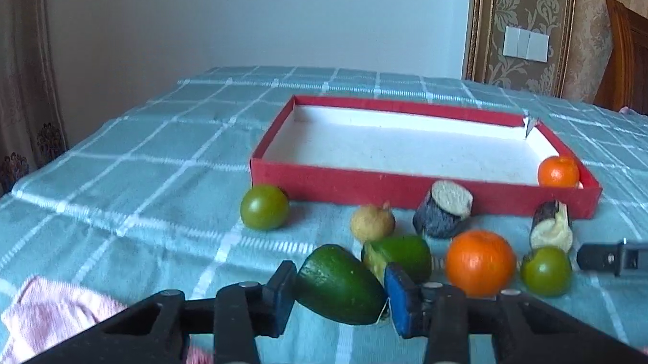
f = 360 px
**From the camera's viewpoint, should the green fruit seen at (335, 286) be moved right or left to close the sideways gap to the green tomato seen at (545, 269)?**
right

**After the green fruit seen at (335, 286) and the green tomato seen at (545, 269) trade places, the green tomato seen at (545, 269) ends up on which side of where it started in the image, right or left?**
left

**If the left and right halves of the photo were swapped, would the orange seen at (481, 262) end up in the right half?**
no

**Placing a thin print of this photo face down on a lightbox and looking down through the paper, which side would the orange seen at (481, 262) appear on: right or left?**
left

